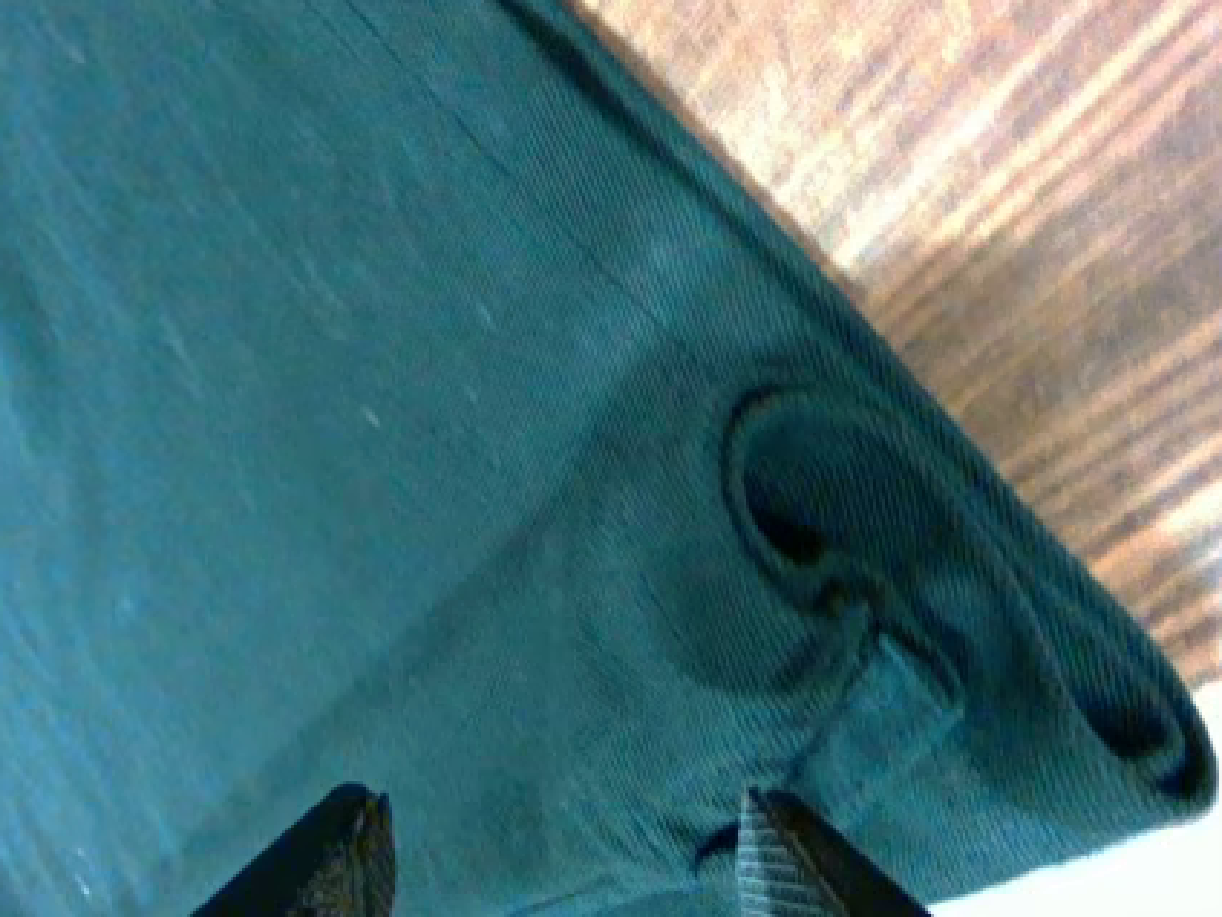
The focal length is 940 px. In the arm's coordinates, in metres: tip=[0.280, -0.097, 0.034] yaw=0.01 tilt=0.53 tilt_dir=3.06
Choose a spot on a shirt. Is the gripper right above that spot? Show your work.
Shirt: at (863, 575)
Spot straight below the gripper: (708, 655)
Gap right in the image ≈ 0.018 m
Gap up in the image ≈ 0.016 m
Image right, in the arm's axes = (cos(yaw), sin(yaw)) = (cos(0.01), sin(0.01)) = (1.000, 0.010)
Image up, in the arm's axes = (-sin(yaw), cos(yaw)) = (-0.010, 1.000)
Move = gap right × image right + gap up × image up = 0.018 × (1.000, 0.010) + 0.016 × (-0.010, 1.000) = (0.018, 0.016) m
New position = tip + move = (0.280, -0.097) + (0.018, 0.016) = (0.298, -0.081) m
Distance to move = √(0.018² + 0.016²) = 0.024 m
Lined up (within 0.02 m)? 0.024 ≥ 0.02, so no
